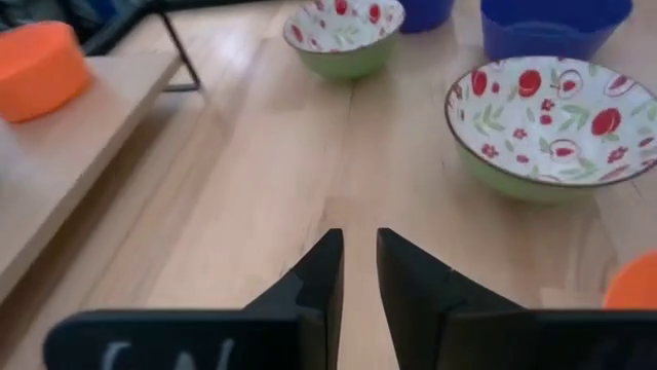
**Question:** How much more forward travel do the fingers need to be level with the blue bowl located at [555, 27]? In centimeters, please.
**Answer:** about 28.9 centimeters

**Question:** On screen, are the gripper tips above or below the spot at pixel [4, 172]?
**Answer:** below

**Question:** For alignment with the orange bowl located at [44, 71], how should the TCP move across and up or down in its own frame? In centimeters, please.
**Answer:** left by 27.3 centimeters, up by 5.3 centimeters

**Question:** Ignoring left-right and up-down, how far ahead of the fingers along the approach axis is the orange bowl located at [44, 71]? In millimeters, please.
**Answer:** about 222 millimeters

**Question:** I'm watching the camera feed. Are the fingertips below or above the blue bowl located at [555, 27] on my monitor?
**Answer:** below

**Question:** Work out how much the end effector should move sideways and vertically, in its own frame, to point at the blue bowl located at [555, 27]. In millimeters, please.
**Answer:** right by 226 millimeters, up by 97 millimeters

